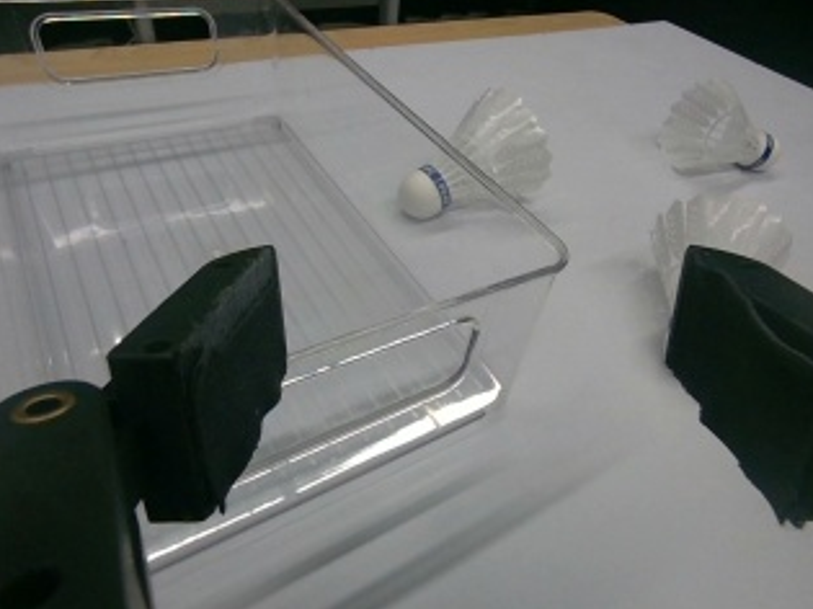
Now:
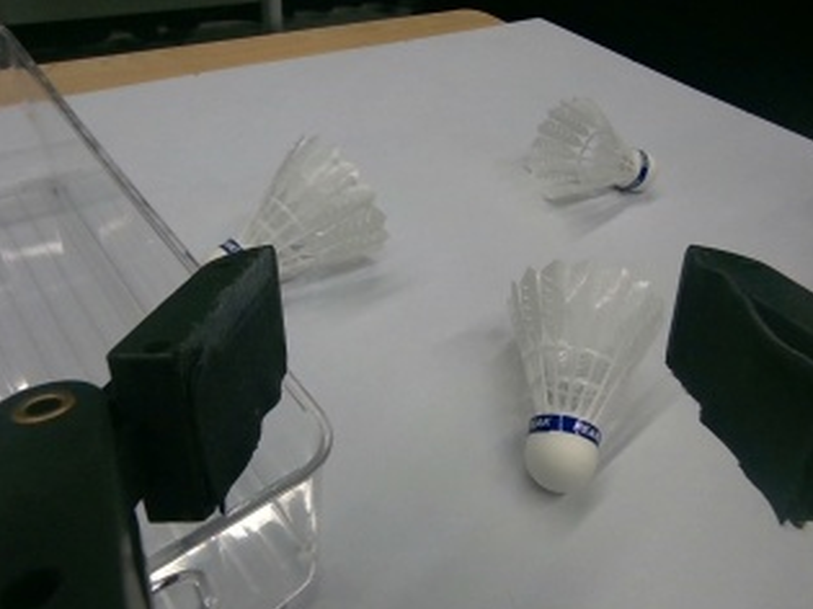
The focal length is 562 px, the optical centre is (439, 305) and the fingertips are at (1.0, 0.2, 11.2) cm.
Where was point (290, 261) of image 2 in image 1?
[467, 188]
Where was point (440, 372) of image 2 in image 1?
[589, 284]
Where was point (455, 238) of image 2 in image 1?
[597, 191]
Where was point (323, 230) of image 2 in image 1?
[503, 163]
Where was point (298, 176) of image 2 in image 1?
[486, 118]
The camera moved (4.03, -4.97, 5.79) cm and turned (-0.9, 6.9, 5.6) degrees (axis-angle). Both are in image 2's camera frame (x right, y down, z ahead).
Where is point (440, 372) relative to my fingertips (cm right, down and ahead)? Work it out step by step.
Same point in image 1: (589, 284)
Lens distortion: small
Without the rotation = (589, 284) rotated by (0.9, -6.9, -5.6) degrees = (516, 265)
Parallax in y = 265 - 372 = -107 px
Pixels from centre = 265 - 305 = -40 px
Depth = (focal length × move down - pixels from centre × move ahead) / parallax = (562 × (-4.97) - (-40) × 5.79) / (-107) = (-2793.14 - (-231.6)) / (-107) = -2561.54 / (-107) = 23.9 cm
Right of the camera = (x - centre x) × depth / focal length = (440 - 439) × 23.9 / 562 = 0.0 cm
Down from the camera = (y - centre y) × depth / focal length = (372 - 305) × 23.9 / 562 = 2.8 cm
From the fingertips = (right, down, depth) - fingertips = (0.0, 2.8, 23.9) - (1.0, 0.2, 11.2) = (-1.0, 2.6, 12.7) cm
Between the fingers? no
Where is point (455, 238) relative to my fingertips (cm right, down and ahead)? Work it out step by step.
Same point in image 1: (597, 191)
Lens distortion: small
Without the rotation = (597, 191) rotated by (0.9, -6.9, -5.6) degrees = (515, 173)
Parallax in y = 173 - 238 = -65 px
Pixels from centre = 173 - 305 = -132 px
Depth = (focal length × move down - pixels from centre × move ahead) / parallax = (562 × (-4.97) - (-132) × 5.79) / (-65) = (-2793.14 - (-764.28)) / (-65) = -2028.86 / (-65) = 31.2 cm
Right of the camera = (x - centre x) × depth / focal length = (455 - 439) × 31.2 / 562 = 0.9 cm
Down from the camera = (y - centre y) × depth / focal length = (238 - 305) × 31.2 / 562 = -3.7 cm
From the fingertips = (right, down, depth) - fingertips = (0.9, -3.7, 31.2) - (1.0, 0.2, 11.2) = (-0.1, -3.9, 20.0) cm
Between the fingers? no
